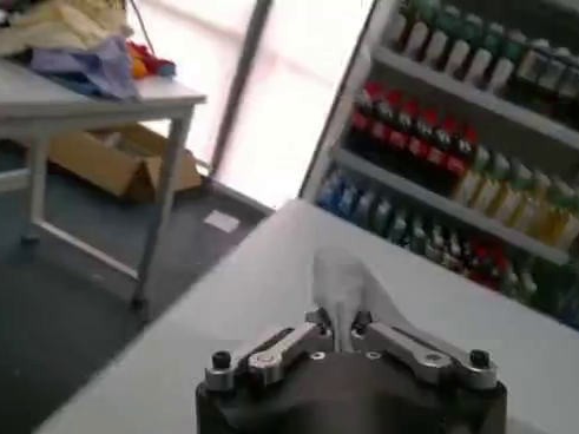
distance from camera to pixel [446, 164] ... 1.278 m
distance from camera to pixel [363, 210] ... 1.388 m
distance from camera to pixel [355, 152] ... 1.368 m
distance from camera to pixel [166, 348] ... 0.304 m
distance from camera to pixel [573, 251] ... 1.224 m
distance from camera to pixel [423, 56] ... 1.255 m
